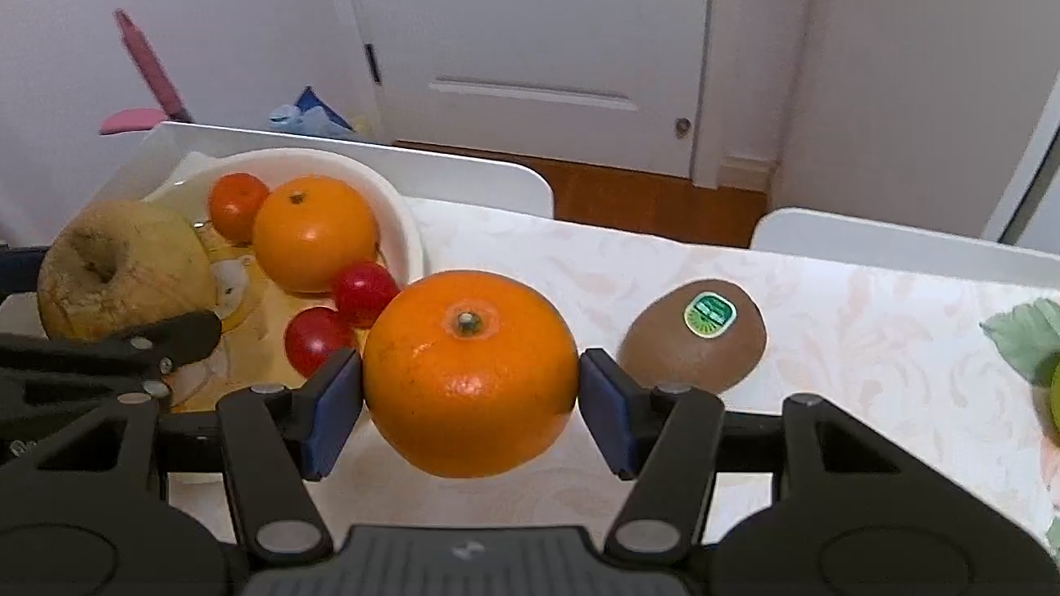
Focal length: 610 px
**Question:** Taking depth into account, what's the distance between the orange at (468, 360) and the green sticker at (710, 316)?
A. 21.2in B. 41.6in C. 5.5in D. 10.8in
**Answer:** C

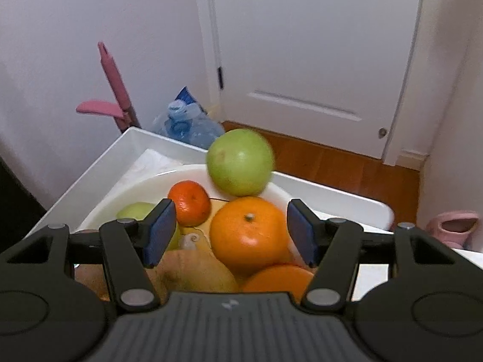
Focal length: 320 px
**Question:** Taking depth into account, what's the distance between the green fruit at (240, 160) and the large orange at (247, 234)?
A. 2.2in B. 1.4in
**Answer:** A

